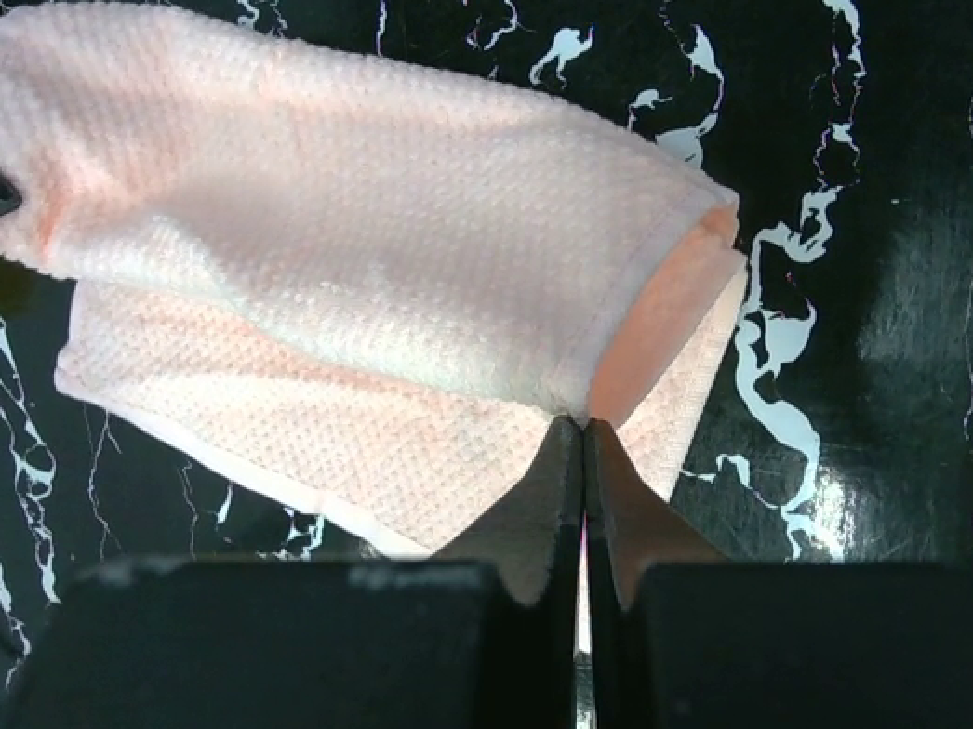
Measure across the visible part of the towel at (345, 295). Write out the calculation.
Physical size ≈ 22.0 cm
Edges: (3, 216), (712, 381)
Apparent size = √((712 − 3)² + (381 − 216)²) = 728 px
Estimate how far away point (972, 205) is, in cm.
19.6
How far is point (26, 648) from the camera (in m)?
0.352
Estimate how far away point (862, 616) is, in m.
0.033
